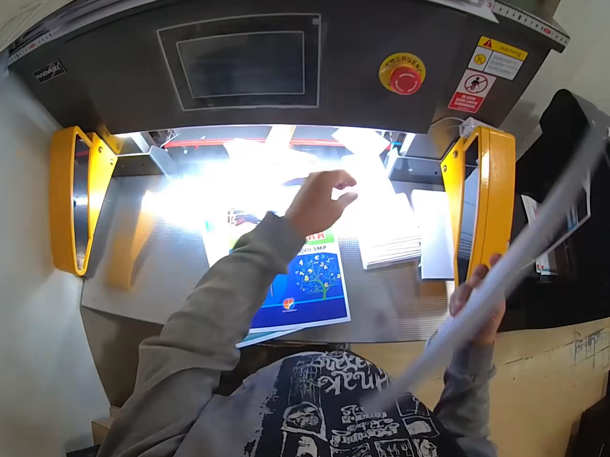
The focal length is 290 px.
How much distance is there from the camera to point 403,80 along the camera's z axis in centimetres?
29.0

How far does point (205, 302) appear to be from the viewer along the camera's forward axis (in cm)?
32.8

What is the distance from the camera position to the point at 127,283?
0.595 meters

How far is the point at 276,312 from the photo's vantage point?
48.9 cm

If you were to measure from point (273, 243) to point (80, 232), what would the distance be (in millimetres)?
556

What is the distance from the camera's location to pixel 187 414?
21.3cm

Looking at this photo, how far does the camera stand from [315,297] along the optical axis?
0.498 m

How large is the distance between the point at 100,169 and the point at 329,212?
47.4 cm

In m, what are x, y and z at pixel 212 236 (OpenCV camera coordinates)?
(-0.177, 0.016, 0.536)

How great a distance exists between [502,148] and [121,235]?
82.1cm

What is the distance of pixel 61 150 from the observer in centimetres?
37.1

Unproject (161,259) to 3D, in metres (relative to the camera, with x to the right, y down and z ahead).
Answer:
(-0.341, 0.075, 0.624)

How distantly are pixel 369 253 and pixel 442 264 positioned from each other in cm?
15.0

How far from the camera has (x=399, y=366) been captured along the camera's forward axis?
4.056 feet

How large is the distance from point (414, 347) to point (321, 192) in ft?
4.476

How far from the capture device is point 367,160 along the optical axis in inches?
23.66

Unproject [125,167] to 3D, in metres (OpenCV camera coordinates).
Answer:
(-0.415, -0.142, 0.564)

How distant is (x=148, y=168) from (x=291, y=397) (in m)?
0.564
